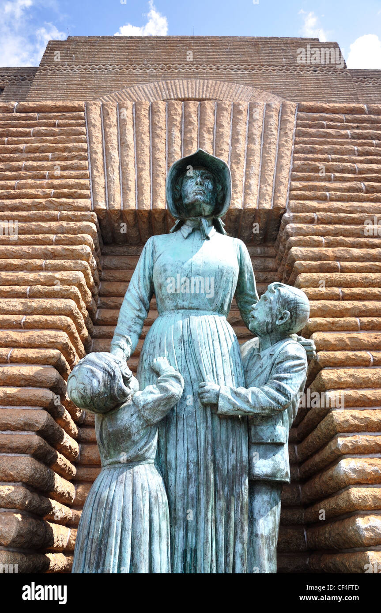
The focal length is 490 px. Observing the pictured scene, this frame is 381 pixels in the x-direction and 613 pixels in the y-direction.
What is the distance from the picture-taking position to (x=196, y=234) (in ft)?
11.2

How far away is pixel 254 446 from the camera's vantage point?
2.71m

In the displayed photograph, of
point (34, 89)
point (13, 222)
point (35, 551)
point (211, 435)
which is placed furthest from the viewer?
point (34, 89)

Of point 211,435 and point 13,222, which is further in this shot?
point 13,222

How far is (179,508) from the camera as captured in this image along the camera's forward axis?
2.54 m

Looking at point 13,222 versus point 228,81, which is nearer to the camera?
point 13,222

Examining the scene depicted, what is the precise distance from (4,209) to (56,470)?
249cm

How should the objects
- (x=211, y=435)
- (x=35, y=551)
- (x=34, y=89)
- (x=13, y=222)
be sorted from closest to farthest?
(x=211, y=435)
(x=35, y=551)
(x=13, y=222)
(x=34, y=89)

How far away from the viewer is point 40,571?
10.8 ft

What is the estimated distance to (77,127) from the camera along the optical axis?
5078 mm

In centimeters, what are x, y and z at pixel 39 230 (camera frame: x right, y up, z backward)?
(-139, 70, -455)

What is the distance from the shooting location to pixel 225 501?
101 inches

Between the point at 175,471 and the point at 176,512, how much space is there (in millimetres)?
204

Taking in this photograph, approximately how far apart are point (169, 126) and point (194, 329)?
2.84 metres

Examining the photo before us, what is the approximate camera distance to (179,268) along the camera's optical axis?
316 centimetres

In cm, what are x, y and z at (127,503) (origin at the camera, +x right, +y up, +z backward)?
(-30, -95, -238)

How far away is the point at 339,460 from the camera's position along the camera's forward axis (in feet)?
11.0

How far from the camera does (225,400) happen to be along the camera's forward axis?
8.68 ft

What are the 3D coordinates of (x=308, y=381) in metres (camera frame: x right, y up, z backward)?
(0.94, -0.59, -3.92)

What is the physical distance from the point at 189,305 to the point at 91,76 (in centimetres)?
770

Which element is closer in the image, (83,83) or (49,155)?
(49,155)

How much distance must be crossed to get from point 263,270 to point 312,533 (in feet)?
7.98

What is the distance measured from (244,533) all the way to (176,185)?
7.61ft
